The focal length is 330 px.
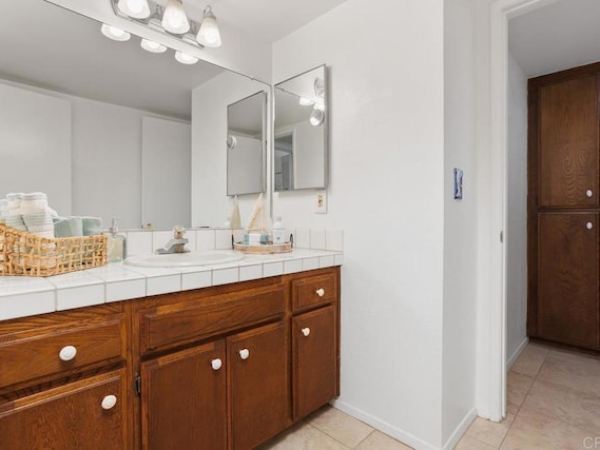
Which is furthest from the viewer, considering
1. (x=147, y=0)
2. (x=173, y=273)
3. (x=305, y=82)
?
(x=305, y=82)

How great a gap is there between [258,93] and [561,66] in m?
2.28

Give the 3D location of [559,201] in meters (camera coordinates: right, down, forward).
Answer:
(2.00, -0.18, 2.56)

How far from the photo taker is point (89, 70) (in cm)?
143

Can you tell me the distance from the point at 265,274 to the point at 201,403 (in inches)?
19.5

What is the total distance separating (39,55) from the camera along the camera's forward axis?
130cm

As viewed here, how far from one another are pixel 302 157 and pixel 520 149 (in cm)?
176

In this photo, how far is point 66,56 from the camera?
1.36m

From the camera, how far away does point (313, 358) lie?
157 centimetres

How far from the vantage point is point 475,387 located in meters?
1.71

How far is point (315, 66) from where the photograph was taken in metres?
1.86

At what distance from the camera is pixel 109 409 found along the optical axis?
936 mm

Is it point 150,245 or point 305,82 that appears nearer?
point 150,245

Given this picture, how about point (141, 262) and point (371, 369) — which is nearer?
point (141, 262)

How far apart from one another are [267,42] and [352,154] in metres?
0.99

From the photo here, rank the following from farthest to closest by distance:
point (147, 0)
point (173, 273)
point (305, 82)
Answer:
point (305, 82) > point (147, 0) > point (173, 273)

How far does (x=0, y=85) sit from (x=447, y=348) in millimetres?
2029

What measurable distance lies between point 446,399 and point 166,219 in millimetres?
1530

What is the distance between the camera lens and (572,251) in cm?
252

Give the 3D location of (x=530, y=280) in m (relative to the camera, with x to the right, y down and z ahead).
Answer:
(1.88, 0.45, 2.70)

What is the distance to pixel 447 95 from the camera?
4.61 feet

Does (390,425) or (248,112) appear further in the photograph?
(248,112)

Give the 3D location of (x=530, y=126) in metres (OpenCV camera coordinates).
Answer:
(1.86, -0.79, 2.68)
